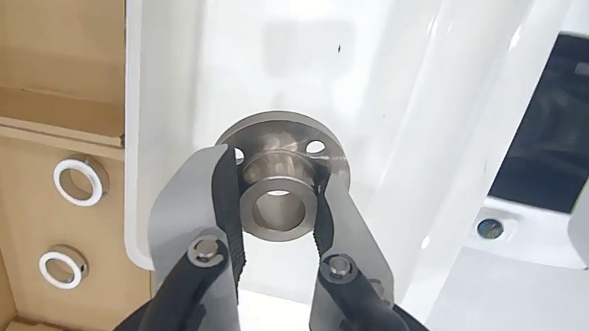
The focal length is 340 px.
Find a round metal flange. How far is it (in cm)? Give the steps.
Position in the image: (285, 147)
Endpoints: (269, 111), (306, 232)
Apparent size = sqrt((306 - 269)**2 + (232 - 111)**2) = 127 px
Actual size ~ 4.8 cm
Distance from the camera = focal length * actual size / apparent size = 340 * 4.8 / 127 = 12.9 cm
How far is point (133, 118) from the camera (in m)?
0.202
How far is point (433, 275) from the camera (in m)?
0.338
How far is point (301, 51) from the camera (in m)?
0.264
